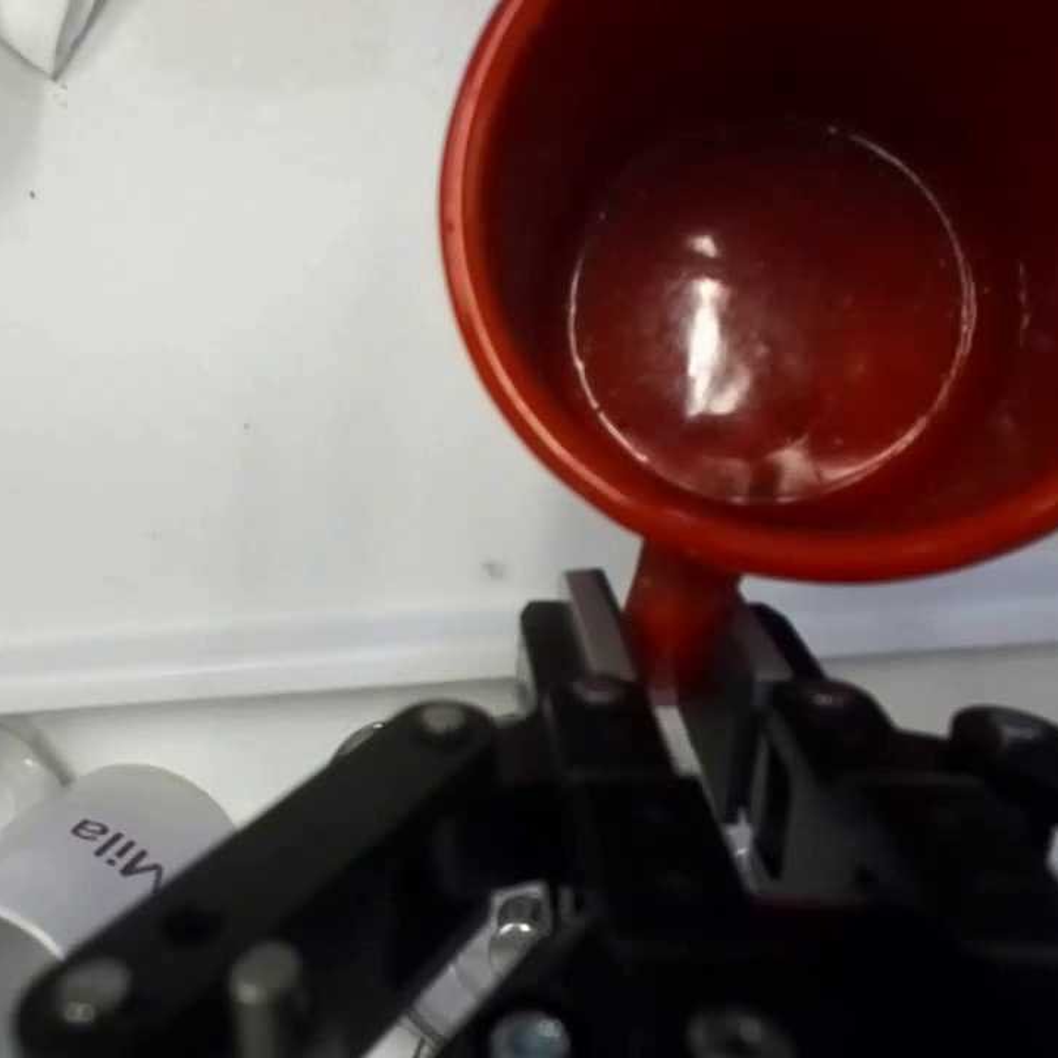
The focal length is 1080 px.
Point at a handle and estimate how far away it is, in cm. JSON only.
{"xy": [682, 597], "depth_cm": 15.4}
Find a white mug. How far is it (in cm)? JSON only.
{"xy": [55, 854], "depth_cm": 29.4}
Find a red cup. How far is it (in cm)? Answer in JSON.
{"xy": [864, 232], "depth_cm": 17.0}
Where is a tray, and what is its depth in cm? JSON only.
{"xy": [191, 497], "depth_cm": 34.1}
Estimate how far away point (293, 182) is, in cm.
32.5
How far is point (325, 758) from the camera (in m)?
0.345
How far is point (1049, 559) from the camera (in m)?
0.297
